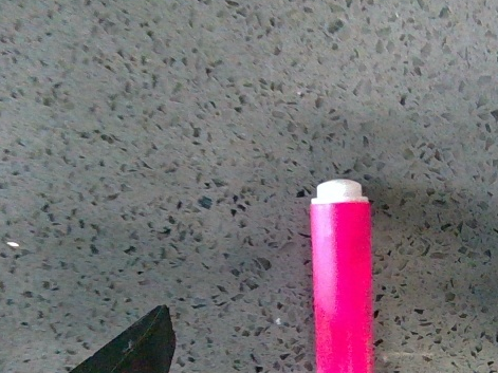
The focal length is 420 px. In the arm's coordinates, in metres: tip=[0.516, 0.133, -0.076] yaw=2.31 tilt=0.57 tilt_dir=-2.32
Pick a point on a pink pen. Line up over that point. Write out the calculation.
Pink pen: at (339, 209)
Spot straight below the gripper: (336, 317)
Gap right in the picture ~ 0.000 m
Gap up in the picture ~ 0.027 m
Picture right, in the arm's axes = (cos(yaw), sin(yaw)) = (cos(2.31), sin(2.31)) = (-0.674, 0.739)
Picture up, in the arm's axes = (-sin(yaw), cos(yaw)) = (-0.739, -0.674)
Move = gap right * picture right + gap up * picture up = 0.000 * (-0.674, 0.739) + 0.027 * (-0.739, -0.674) = (-0.020, -0.018) m
Goal = tip + move = (0.516, 0.133) + (-0.020, -0.018) = (0.496, 0.115) m
Distance to move = sqrt((-0.020)**2 + (-0.018)**2) = 0.027 m
Lined up to begin with (within 0.02 m)? 0.027 >= 0.02, so no
